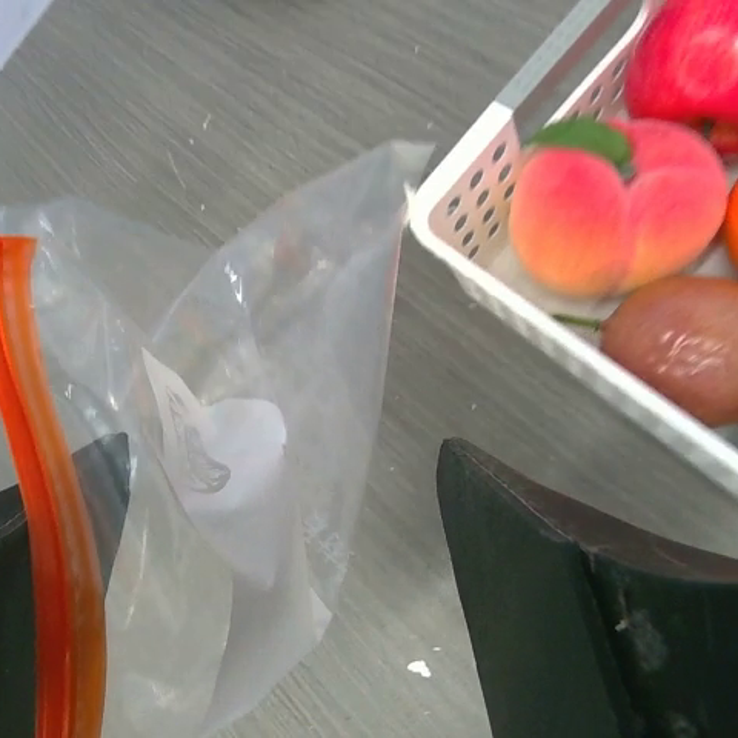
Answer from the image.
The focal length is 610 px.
(1) I'm about to grab the peach fruit seen at 600,229. How wide is it?
Solution: 54 mm
(2) Estimate how far the white basket seen at 460,208 lies from the red fruit seen at 709,65 in the physical scene.
Solution: 105 mm
(3) Need depth of the dark brown fruit seen at 706,339 from the camera.
Solution: 222 mm
